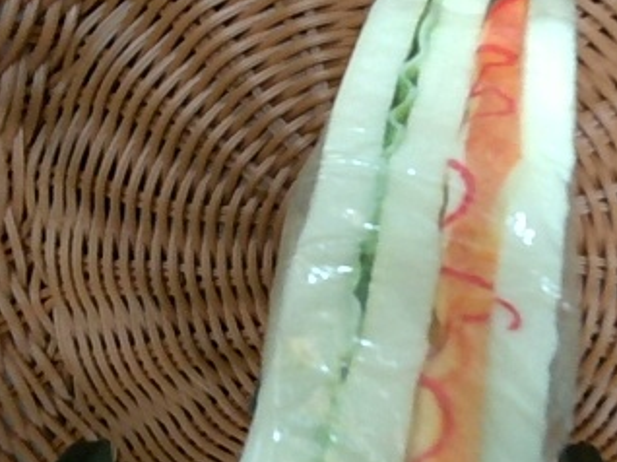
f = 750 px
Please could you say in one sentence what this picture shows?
The picture shows a layered white-bread sandwich in clear packaging, resting on brown wicker.
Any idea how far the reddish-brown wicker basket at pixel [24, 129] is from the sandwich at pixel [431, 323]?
about 14.9 centimeters
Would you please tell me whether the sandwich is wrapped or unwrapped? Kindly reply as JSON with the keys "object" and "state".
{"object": "sandwich", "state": "wrapped"}
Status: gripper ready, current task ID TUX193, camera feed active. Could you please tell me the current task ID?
The current task ID is TUX193.
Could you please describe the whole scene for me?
A sandwich in clear plastic wrapping lies on a brown woven wicker surface. Its white bread layers hold a green leafy filling and an orange filling, and red curved markings run along the wrapper. Small dark shapes show at the bottom corners of the view.
